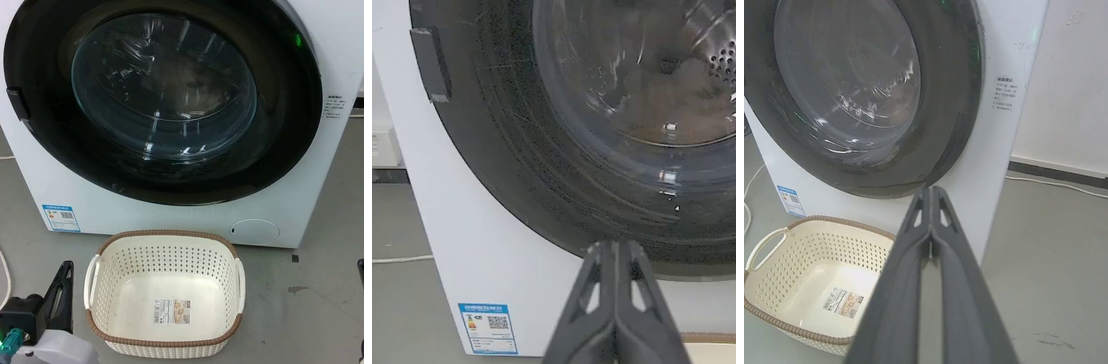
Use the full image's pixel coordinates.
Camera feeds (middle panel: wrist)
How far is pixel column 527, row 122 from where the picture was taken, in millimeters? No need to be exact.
438 millimetres
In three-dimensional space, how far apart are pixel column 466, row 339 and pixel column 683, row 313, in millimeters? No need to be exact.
318 millimetres
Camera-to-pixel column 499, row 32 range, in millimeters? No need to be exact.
406 millimetres
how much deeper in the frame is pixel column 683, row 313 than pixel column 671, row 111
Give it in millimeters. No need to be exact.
93 millimetres
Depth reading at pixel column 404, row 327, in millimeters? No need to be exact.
778 millimetres
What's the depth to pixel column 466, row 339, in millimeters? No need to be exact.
652 millimetres
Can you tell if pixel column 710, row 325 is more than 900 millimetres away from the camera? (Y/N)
N
